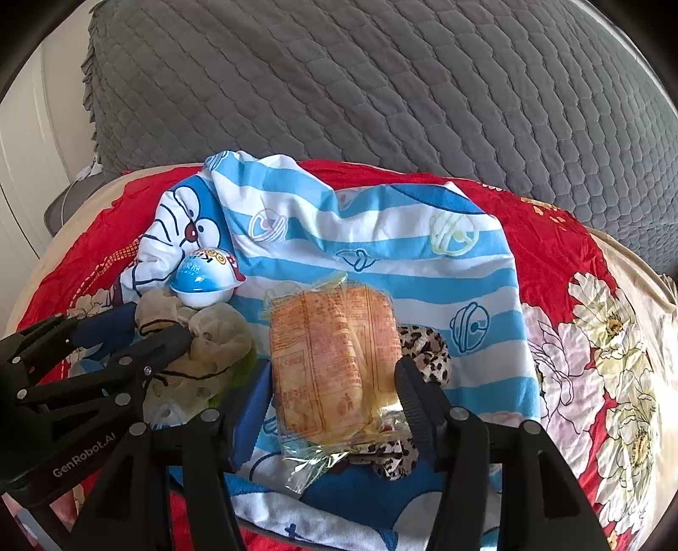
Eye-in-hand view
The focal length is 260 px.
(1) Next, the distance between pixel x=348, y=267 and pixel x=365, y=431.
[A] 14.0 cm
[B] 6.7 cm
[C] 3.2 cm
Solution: A
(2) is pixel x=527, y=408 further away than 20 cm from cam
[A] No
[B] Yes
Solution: A
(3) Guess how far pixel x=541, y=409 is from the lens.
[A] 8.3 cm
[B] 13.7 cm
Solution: B
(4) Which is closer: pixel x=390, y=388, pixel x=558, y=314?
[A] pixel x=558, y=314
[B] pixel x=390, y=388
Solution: B
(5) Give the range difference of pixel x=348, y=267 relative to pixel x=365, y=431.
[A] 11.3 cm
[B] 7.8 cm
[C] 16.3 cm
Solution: A
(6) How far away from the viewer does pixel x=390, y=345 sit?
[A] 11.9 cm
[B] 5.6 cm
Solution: A
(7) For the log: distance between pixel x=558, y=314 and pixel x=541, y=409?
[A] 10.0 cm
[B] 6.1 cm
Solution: A
